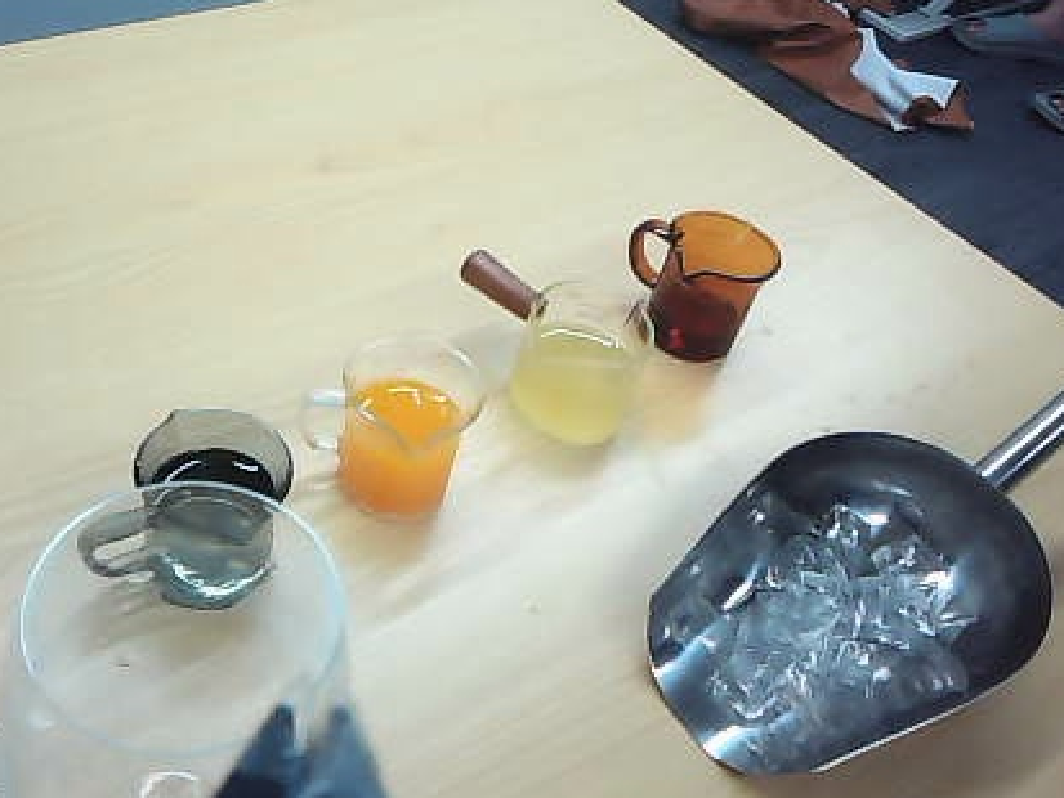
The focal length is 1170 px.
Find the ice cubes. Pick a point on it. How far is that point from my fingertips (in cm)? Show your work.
Where the fingertips would meet: pixel (304, 757), depth ~ 9.5 cm
Ice cubes: pixel (825, 606), depth ~ 47.2 cm
Forward = object depth - fingertip depth = 47.2 - 9.5 = 37.7 cm
Right of the fingertips ~ 17.3 cm
Down from the fingertips ~ 9.0 cm
Straight-line distance = sqrt(forward**2 + right**2 + down**2) = sqrt(37.7**2 + 17.3**2 + 9.0**2) = 42.4 cm
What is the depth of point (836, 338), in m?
0.660
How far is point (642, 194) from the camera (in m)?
0.739
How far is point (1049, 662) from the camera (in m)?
0.510
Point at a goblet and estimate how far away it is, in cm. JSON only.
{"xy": [173, 698], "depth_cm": 43.3}
